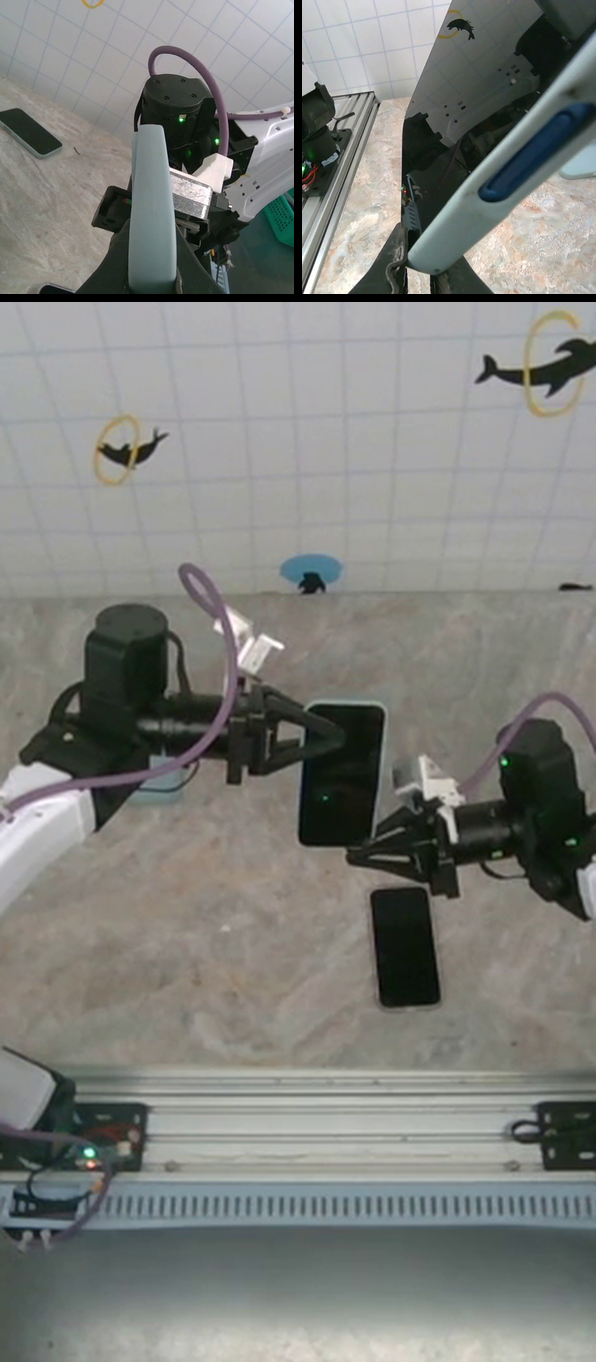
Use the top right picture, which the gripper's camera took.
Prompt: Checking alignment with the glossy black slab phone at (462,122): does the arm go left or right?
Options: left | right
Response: right

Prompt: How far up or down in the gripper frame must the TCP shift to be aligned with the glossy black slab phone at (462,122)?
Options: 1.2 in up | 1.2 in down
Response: 1.2 in up

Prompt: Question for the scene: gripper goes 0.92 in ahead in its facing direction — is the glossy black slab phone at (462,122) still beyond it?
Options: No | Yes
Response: Yes

